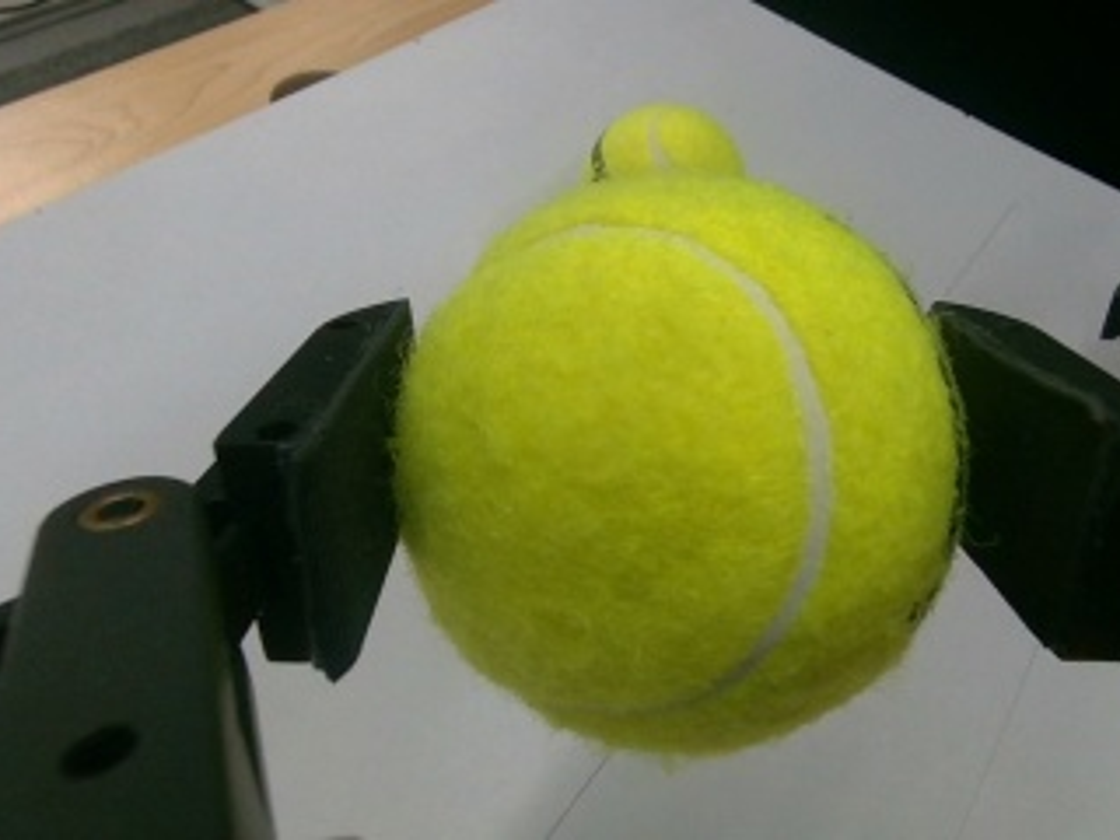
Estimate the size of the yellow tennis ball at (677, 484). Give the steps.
True span: about 6.8 cm
Edge pixels: (677, 176), (677, 750)
Apparent span = 750 - 176 = 574 px
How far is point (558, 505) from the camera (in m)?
0.080
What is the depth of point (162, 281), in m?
0.286
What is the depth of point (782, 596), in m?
0.078
